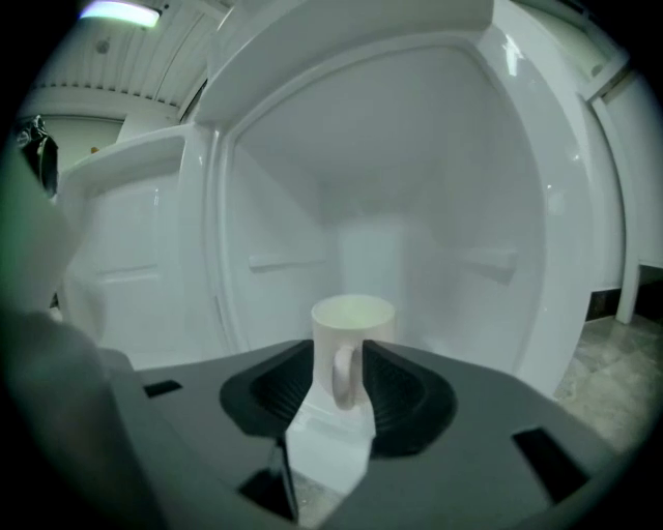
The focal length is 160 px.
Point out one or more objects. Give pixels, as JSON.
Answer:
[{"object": "cup", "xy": [353, 332]}]

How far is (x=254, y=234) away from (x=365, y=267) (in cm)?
16.4

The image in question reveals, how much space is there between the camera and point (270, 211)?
0.18m

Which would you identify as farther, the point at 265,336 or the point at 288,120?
the point at 265,336

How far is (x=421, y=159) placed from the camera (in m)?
0.18

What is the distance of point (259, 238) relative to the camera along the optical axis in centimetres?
16.7

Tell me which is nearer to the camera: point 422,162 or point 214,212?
point 214,212

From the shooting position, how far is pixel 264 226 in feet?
0.57

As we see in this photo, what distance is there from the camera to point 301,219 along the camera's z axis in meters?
0.22

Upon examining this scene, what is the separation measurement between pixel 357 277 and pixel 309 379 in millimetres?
174

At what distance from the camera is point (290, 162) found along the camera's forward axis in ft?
0.65

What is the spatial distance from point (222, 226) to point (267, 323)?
122 millimetres

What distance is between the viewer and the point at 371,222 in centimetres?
23.0

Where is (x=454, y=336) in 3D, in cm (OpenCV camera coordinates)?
(17.1, 10.7, 18.1)

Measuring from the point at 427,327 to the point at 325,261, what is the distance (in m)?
0.19

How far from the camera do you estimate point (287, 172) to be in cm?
19.6

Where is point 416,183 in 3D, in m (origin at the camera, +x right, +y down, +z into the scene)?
(0.112, -0.109, 0.187)

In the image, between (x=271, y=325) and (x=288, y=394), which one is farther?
(x=271, y=325)
